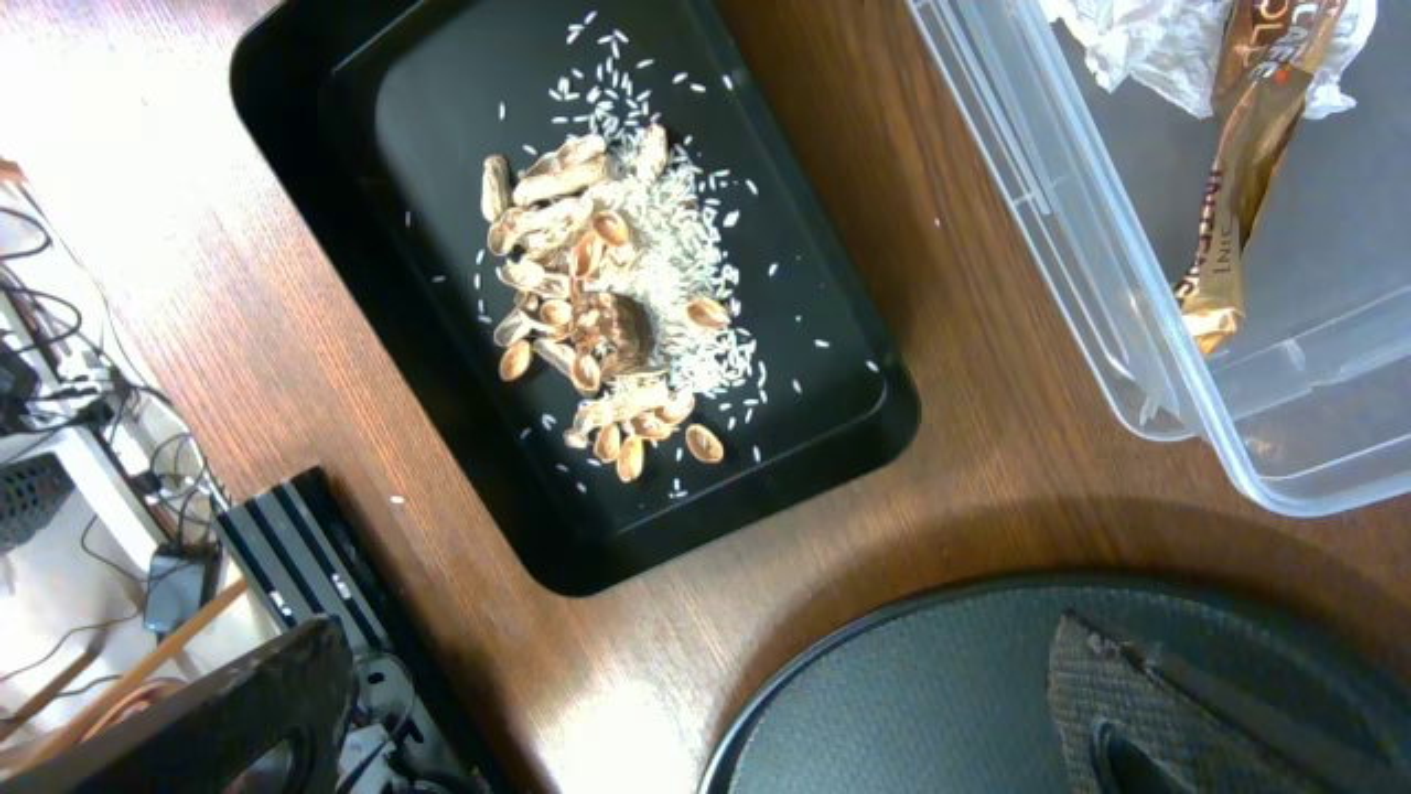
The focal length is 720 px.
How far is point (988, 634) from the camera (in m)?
0.335
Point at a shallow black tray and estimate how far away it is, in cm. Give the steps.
Pixel: (375, 84)
Edges: (383, 341), (776, 131)
Span in pixels = sqrt((776 - 383)^2 + (341 - 131)^2) = 446 px
Real span ≈ 19.1 cm
Depth = focal length * real span / span in pixels = 720 * 19.1 / 446 = 30.8 cm
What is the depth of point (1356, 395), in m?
0.287
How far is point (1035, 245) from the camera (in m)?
0.288
